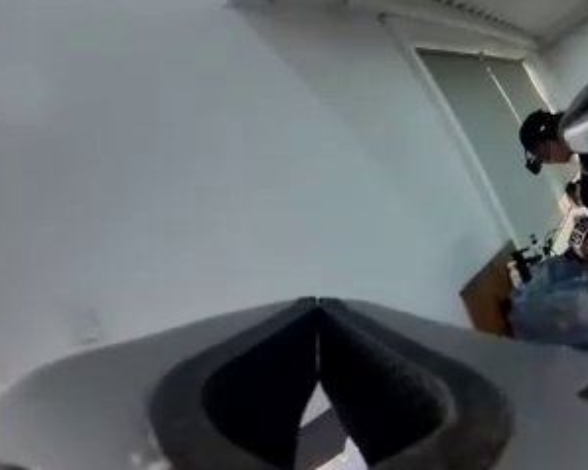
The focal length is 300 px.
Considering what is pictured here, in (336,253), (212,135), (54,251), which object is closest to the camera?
(54,251)

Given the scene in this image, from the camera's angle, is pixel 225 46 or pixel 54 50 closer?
pixel 54 50

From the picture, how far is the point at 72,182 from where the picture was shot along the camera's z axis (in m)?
0.741

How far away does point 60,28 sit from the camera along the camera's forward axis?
74.1cm

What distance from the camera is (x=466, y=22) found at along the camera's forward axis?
1964mm

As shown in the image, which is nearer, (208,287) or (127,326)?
(127,326)

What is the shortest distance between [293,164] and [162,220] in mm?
484

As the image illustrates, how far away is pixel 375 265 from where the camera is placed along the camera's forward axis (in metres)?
1.126

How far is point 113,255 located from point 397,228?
1021mm

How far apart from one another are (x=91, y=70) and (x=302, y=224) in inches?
35.14

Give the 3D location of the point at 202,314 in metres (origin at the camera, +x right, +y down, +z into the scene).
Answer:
(-0.255, 0.229, 0.847)

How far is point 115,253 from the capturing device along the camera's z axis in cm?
77.3

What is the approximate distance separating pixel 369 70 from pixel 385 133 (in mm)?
398

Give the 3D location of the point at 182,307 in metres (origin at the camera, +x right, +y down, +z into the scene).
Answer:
(-0.305, 0.206, 0.827)

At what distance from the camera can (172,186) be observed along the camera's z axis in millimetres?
867

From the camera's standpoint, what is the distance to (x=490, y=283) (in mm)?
1365

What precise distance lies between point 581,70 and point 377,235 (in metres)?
4.929

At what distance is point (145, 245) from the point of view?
2.658 ft

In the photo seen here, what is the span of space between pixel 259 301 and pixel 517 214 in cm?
207.5

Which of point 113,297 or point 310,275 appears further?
point 310,275

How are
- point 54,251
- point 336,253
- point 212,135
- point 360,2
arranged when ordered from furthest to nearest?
point 360,2, point 336,253, point 212,135, point 54,251

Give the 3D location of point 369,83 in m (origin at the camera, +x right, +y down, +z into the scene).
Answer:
(0.386, -0.757, 1.338)

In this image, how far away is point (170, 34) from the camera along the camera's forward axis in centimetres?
92.6
